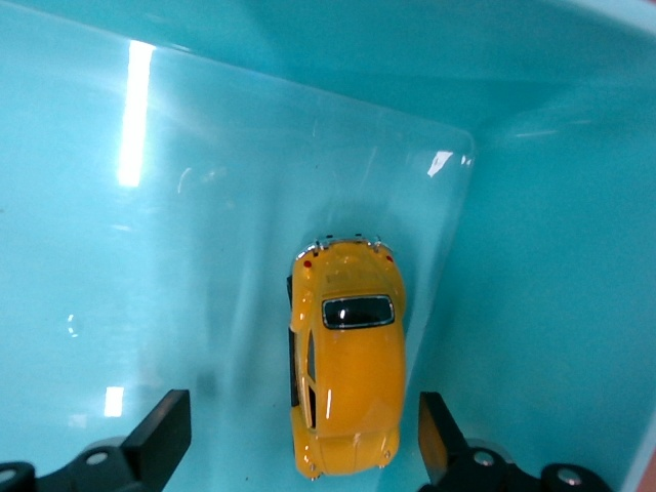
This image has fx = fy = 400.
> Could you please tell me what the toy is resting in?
A blue plastic container
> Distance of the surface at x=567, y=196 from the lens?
Approx. 12.2 cm
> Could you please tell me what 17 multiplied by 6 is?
17 multiplied by 6 is 102.
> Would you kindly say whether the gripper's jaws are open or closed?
The gripper's jaws are open.
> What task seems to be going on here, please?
Picking up a toy car
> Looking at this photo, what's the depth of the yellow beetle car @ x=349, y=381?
Approx. 13.6 cm
